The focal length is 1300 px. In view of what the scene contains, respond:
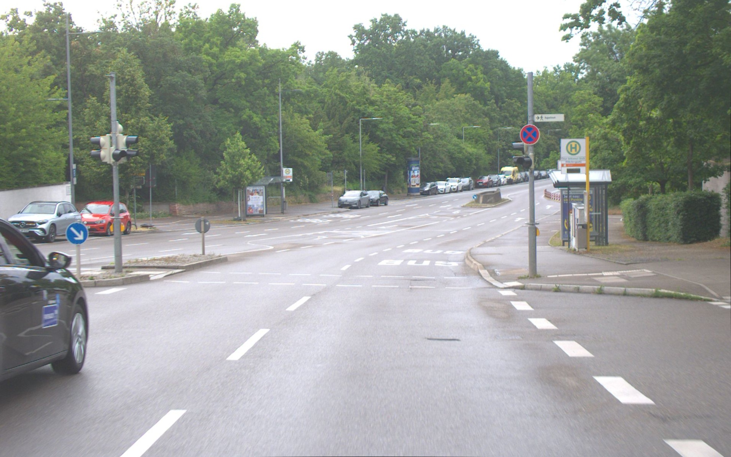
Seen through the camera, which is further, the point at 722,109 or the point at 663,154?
the point at 663,154

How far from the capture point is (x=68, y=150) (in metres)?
67.4

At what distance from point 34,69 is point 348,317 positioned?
2124 inches

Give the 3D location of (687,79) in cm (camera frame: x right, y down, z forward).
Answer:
(934, -414, 3759)

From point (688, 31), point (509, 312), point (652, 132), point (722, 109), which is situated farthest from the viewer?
point (652, 132)

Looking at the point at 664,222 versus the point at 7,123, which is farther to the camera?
the point at 7,123

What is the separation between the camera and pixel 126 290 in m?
23.2

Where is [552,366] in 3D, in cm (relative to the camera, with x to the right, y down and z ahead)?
(178, 134, 1228)

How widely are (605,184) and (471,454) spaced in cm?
3929

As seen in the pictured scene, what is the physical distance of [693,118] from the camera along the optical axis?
140ft

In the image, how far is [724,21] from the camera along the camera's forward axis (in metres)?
35.0

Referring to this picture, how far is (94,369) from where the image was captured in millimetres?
12023

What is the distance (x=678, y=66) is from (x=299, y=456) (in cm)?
3062

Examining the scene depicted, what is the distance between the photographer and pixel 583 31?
3889 cm

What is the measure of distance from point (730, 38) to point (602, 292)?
14.4 m

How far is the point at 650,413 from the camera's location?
957 centimetres

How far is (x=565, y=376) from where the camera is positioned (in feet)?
38.4

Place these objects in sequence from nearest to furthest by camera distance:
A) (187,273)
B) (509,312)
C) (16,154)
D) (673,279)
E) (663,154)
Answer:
(509,312) < (673,279) < (187,273) < (663,154) < (16,154)

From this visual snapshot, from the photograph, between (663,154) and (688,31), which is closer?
(688,31)

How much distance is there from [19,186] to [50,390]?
56891 millimetres

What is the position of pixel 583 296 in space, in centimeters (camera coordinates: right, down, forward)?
(369, 120, 2181)

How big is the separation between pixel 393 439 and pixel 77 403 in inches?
112

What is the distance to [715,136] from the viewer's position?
147 feet
